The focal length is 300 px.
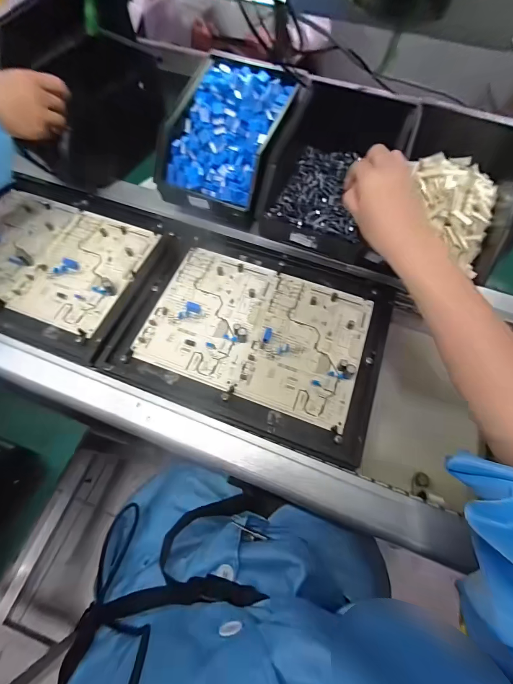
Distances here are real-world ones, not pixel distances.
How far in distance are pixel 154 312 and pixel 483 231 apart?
455 millimetres

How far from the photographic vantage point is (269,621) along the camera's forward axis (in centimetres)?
26.0

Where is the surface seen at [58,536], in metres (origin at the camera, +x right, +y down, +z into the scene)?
(-0.620, 0.610, 0.956)

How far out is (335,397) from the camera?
380mm

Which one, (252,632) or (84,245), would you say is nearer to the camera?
(252,632)

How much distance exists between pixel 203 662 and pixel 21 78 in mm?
633

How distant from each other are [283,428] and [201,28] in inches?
63.64

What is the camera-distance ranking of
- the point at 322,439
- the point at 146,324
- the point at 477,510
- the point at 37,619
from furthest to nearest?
the point at 37,619 → the point at 146,324 → the point at 322,439 → the point at 477,510

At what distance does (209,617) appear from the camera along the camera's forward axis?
10.99 inches

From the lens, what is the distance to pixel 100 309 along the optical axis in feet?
1.409

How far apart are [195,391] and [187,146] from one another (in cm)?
35.6

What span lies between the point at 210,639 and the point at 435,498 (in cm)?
30.1

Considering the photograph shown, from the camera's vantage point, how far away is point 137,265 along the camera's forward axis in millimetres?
462

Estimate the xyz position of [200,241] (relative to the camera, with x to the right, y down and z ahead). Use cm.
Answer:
(-8.9, -15.8, 48.0)

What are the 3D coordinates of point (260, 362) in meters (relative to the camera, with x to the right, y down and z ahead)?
(0.006, 0.027, 0.397)

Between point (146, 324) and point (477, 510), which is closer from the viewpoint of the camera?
point (477, 510)

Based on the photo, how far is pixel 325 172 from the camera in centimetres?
49.2

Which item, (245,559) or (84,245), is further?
(84,245)

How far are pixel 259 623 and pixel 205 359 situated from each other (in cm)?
26.6

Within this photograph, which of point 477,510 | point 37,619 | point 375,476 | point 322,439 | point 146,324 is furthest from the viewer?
point 37,619

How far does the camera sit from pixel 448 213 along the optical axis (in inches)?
16.46

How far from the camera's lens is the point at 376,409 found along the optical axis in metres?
0.477

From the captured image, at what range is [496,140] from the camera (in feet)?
1.426
